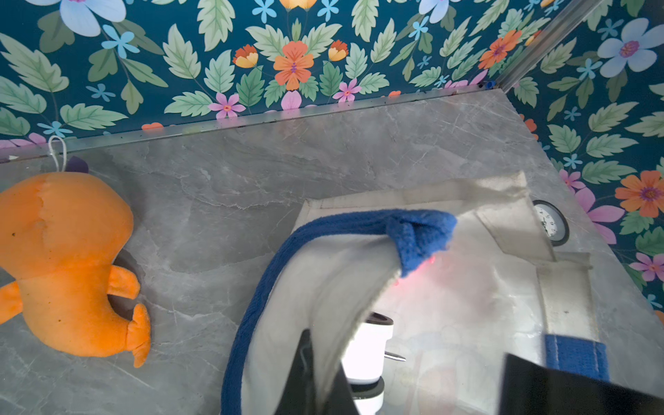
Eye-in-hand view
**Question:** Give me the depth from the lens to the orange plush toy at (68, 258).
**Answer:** roughly 9.5 in

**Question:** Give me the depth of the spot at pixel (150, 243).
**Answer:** roughly 12.9 in

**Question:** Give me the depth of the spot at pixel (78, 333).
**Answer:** roughly 9.5 in

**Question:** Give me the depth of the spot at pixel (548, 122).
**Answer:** roughly 22.9 in

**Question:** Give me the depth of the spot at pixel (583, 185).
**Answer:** roughly 21.5 in

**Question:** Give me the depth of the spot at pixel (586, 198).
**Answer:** roughly 21.4 in

